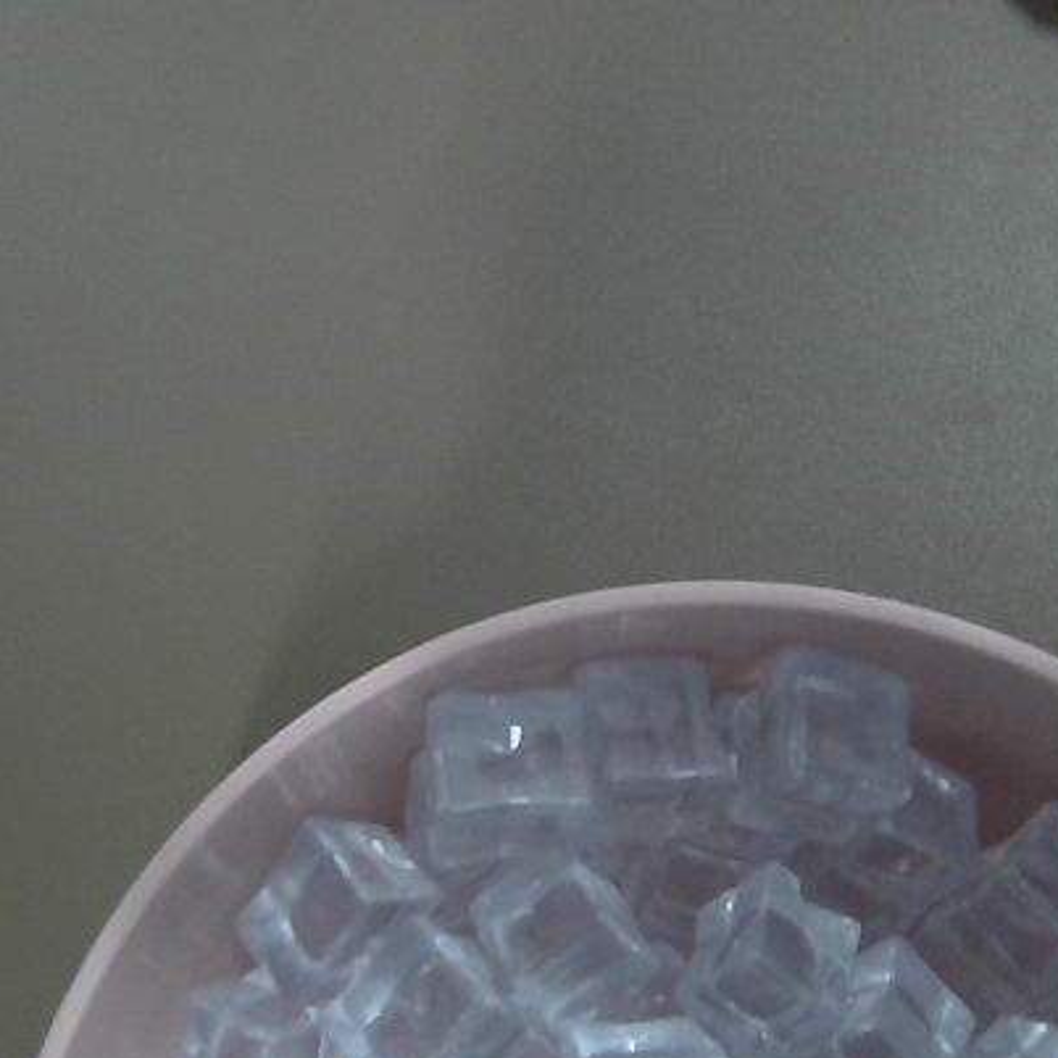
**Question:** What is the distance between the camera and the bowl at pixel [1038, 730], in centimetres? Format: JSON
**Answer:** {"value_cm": 17.7}

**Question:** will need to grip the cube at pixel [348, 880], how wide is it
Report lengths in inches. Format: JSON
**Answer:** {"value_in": 0.7}

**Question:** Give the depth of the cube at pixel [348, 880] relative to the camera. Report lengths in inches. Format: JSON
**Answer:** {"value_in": 7.8}

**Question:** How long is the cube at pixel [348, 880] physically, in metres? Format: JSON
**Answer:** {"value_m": 0.030}

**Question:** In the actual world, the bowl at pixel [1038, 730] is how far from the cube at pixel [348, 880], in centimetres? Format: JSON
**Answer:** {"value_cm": 10.8}

